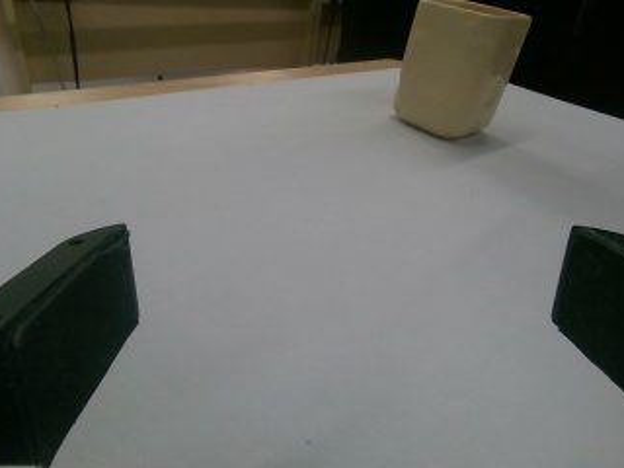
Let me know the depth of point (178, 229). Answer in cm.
24

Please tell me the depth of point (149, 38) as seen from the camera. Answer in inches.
59

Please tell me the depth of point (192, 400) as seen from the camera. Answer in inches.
6

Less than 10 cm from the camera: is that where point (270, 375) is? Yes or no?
No

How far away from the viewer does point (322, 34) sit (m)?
1.94

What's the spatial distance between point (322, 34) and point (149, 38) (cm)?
80

